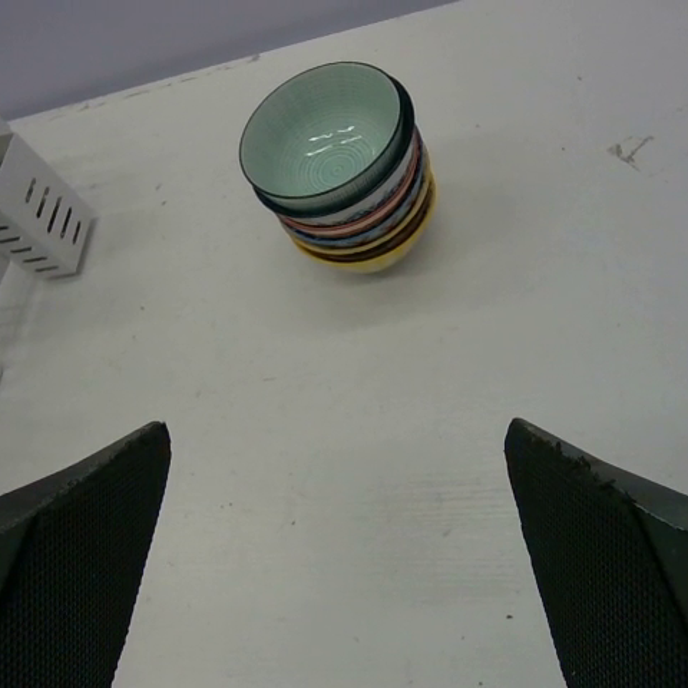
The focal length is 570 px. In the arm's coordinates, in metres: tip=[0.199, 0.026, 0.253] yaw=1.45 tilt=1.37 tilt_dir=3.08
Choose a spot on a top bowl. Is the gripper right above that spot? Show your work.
Top bowl: pixel (317, 149)
Spot straight below the gripper: (449, 552)
Gap right in the picture: about -0.052 m
Gap up in the picture: about 0.240 m
Picture right, in the arm's axes = (cos(yaw), sin(yaw)) = (cos(1.45), sin(1.45)) = (0.121, 0.993)
Picture up, in the arm's axes = (-sin(yaw), cos(yaw)) = (-0.993, 0.121)
Move = gap right * picture right + gap up * picture up = -0.052 * (0.121, 0.993) + 0.240 * (-0.993, 0.121) = (-0.245, -0.023) m
Goal = tip + move = (0.199, 0.026) + (-0.245, -0.023) = (-0.046, 0.003) m
Length of the move = sqrt((-0.245)^2 + (-0.023)^2) = 0.246 m
Lined up (within 0.02 m)? 0.246 >= 0.02, so no
